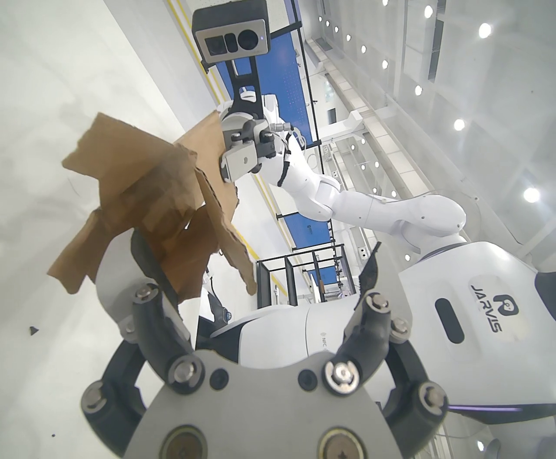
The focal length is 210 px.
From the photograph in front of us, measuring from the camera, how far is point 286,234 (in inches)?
183.16

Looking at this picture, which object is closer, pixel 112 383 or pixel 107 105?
pixel 112 383

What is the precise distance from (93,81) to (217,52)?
0.805ft

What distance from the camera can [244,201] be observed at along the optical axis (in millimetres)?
2720

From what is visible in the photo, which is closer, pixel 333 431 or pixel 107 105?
pixel 333 431

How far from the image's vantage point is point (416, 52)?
3.722m

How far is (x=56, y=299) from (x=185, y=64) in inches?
101.01

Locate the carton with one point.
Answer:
(143, 183)

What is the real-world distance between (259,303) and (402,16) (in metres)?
5.864

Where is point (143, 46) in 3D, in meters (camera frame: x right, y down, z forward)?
(-0.891, -1.360, 1.405)

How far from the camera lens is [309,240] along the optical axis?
453.5 centimetres

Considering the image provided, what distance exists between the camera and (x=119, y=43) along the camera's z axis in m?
0.352

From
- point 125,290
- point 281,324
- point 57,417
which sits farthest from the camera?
point 281,324

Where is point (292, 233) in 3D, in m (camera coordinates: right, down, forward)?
(0.585, -0.006, 4.555)

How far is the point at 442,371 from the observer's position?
11.66 inches

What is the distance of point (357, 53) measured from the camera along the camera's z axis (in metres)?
5.299

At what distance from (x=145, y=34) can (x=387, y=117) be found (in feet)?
18.157

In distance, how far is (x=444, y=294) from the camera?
13.00 inches
